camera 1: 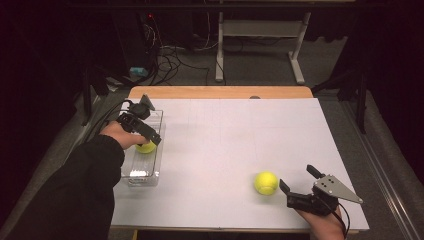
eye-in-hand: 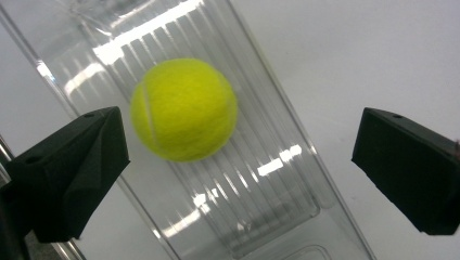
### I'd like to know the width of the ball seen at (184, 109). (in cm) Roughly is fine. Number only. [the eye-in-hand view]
6

